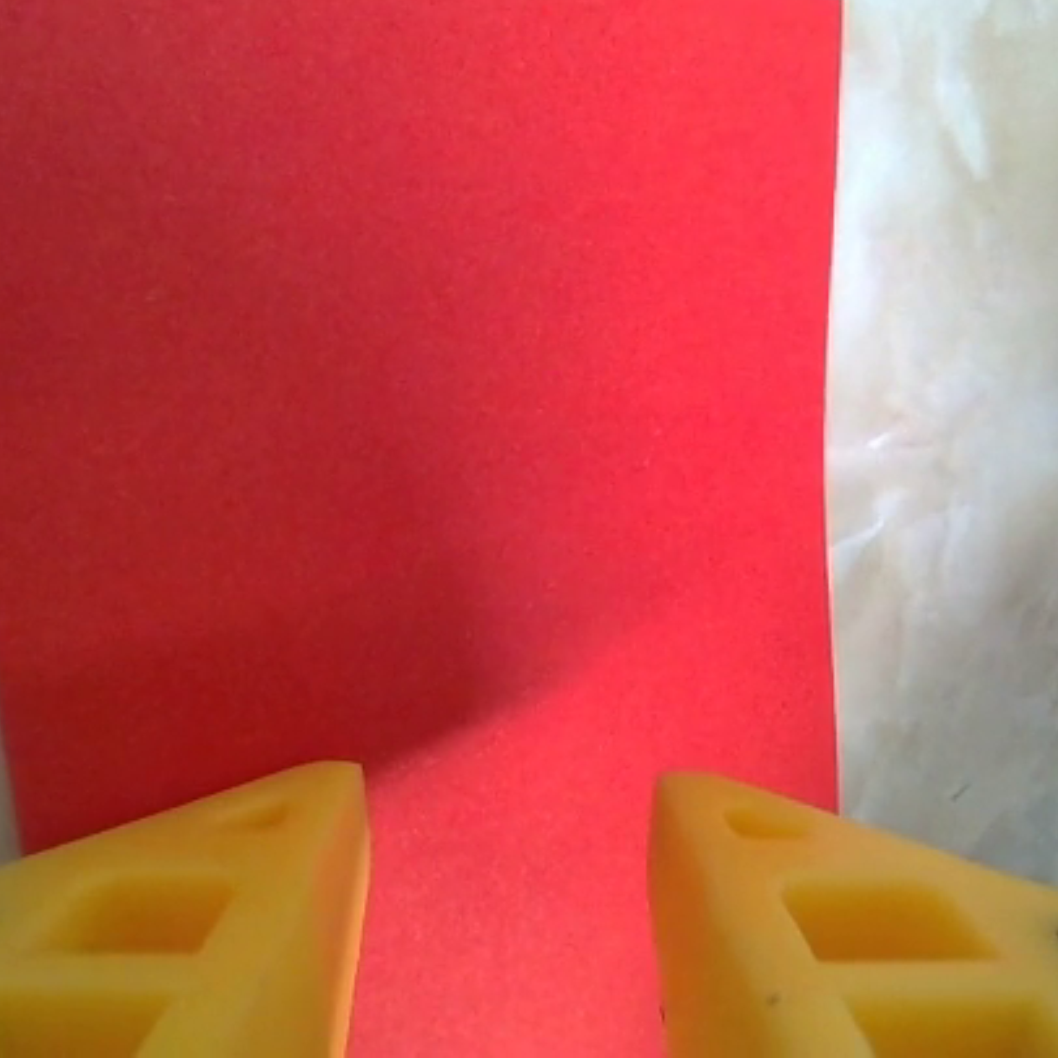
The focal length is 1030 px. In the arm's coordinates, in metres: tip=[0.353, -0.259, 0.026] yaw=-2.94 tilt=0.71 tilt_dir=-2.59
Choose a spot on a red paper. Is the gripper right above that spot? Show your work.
Red paper: at (373, 287)
Where the gripper would land: (445, 767)
Offset right in the image: about -0.007 m
Offset up in the image: about 0.047 m
Image right, in the arm's axes = (cos(yaw), sin(yaw)) = (cos(-2.94), sin(-2.94)) = (-0.980, -0.200)
Image up, in the arm's axes = (-sin(yaw), cos(yaw)) = (0.200, -0.980)
Move = offset right * image right + offset up * image up = -0.007 * (-0.980, -0.200) + 0.047 * (0.200, -0.980) = (0.016, -0.045) m
Target = tip + move = (0.353, -0.259) + (0.016, -0.045) = (0.369, -0.304) m
Length of the move = sqrt(0.016^2 + (-0.045)^2) = 0.048 m
Lined up (within 0.02 m)? 0.048 >= 0.02, so no
